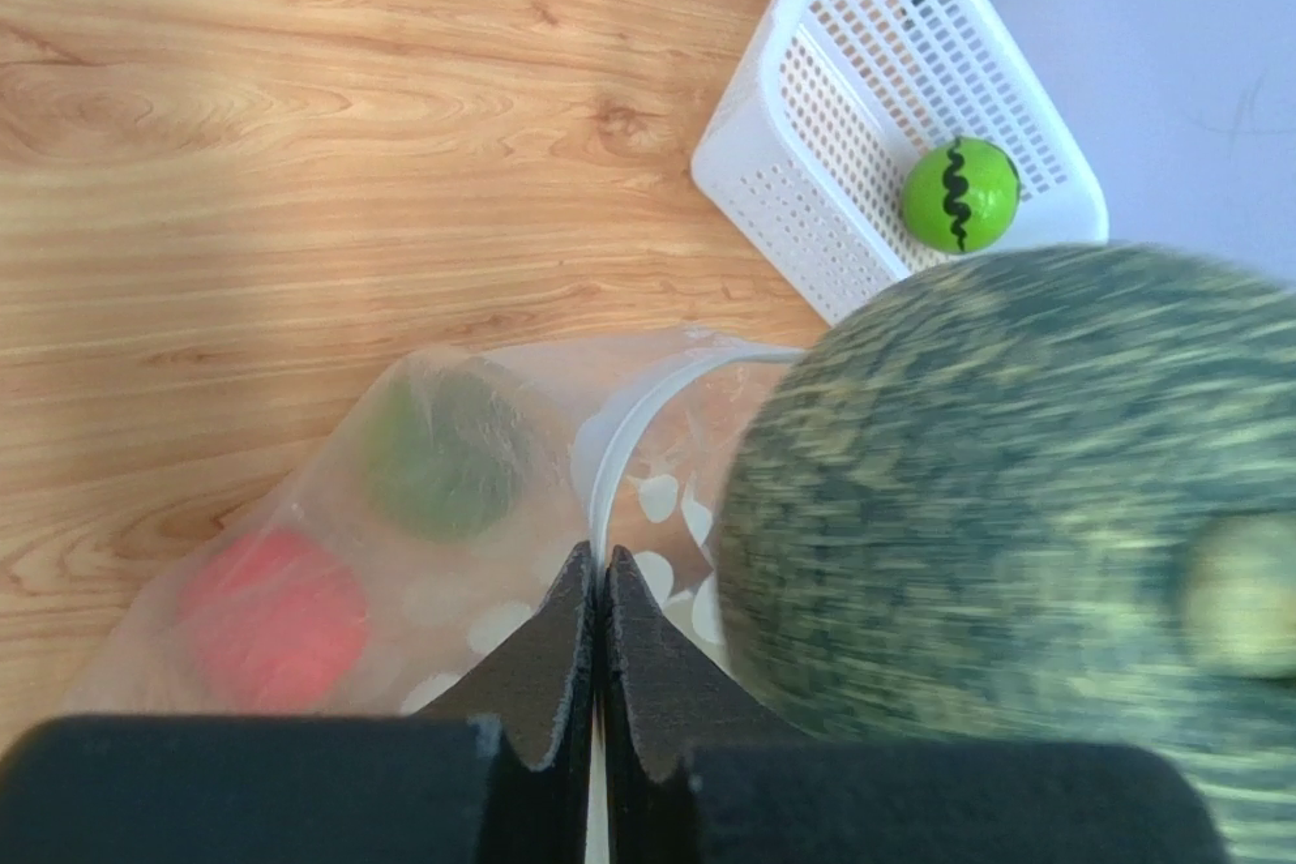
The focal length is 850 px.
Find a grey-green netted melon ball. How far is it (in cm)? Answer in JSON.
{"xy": [1078, 402], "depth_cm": 11.2}
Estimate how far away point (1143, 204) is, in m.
0.67
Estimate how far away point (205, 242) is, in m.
0.35
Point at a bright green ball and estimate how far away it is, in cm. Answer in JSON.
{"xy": [962, 191], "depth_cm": 60.9}
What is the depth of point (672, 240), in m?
0.52
